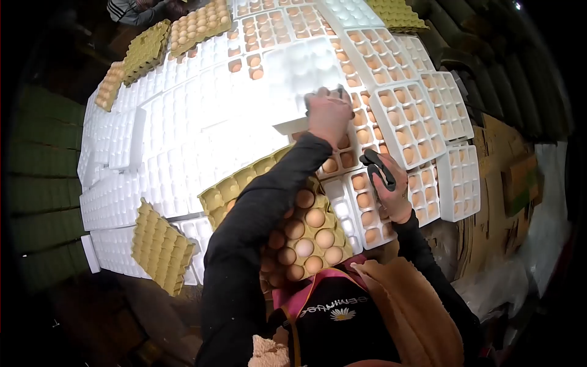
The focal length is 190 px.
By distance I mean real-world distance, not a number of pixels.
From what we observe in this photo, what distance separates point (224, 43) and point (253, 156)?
1.595 feet

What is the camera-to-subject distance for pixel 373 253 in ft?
3.66

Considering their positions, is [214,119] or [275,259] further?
[214,119]

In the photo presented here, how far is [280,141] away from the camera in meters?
0.58

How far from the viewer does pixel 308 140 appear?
0.31m

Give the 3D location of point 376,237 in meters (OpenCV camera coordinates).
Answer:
(0.268, 0.193, 0.550)

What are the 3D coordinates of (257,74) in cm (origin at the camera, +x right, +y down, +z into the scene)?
(-12.8, -35.5, 56.5)

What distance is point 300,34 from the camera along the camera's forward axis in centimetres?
56.0

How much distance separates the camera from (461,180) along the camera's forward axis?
0.44 metres

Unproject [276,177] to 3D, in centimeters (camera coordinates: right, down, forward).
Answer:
(-2.5, 0.0, 26.9)

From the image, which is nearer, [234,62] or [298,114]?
[298,114]

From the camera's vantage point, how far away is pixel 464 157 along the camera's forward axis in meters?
0.44

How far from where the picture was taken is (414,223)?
1.034ft

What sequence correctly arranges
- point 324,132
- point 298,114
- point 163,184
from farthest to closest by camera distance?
point 163,184
point 298,114
point 324,132

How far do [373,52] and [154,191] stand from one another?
2.973 ft

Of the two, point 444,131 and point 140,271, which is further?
point 140,271

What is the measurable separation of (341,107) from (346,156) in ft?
0.87

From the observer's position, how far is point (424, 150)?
0.47m

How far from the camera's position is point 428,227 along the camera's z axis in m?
1.32

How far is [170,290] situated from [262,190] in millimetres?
654

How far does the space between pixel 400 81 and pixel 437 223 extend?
4.210 feet

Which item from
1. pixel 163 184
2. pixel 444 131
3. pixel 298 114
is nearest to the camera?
pixel 298 114

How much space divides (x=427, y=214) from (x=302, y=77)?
57.4 centimetres
